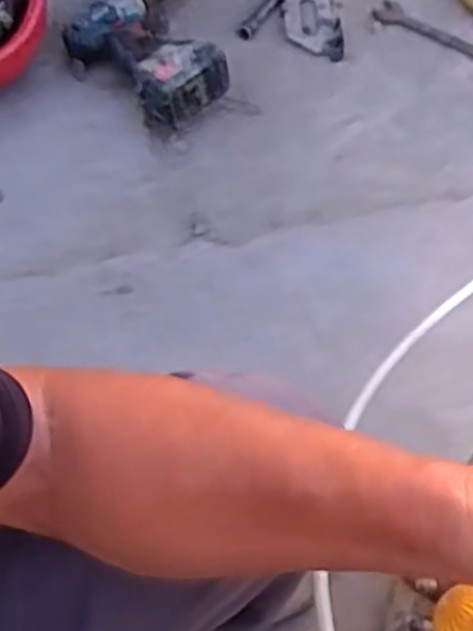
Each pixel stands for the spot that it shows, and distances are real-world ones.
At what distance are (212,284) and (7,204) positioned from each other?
0.321 meters

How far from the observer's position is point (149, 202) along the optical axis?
1146 millimetres

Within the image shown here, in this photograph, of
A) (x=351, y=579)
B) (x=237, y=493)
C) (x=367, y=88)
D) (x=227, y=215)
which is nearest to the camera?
(x=237, y=493)

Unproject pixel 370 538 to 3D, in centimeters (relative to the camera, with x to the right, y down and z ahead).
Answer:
(5.1, 8.4, 30.4)

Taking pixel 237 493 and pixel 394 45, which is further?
pixel 394 45

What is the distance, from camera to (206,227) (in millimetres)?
1110

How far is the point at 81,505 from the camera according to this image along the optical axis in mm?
366

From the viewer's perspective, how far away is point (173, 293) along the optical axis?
1.067m

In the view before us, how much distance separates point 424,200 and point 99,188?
449 millimetres

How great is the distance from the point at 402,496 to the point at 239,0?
115.9 cm

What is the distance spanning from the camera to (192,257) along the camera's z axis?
1.086 metres

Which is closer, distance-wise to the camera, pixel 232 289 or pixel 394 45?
pixel 232 289

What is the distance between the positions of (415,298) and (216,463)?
716 mm

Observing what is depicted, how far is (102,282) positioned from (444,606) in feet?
2.299

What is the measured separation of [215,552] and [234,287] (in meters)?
0.728

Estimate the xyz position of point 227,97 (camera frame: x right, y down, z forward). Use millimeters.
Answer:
(-14, -312, 1219)

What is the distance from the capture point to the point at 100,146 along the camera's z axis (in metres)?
1.192

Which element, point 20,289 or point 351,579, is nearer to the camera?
point 351,579

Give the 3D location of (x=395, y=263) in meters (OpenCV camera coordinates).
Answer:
(0.199, -0.064, 1.044)

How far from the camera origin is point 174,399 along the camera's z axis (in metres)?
0.364

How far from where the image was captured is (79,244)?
110.8cm

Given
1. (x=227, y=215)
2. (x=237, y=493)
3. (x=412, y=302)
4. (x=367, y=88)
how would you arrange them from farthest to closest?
1. (x=367, y=88)
2. (x=227, y=215)
3. (x=412, y=302)
4. (x=237, y=493)

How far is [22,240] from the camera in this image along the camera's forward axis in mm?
1128
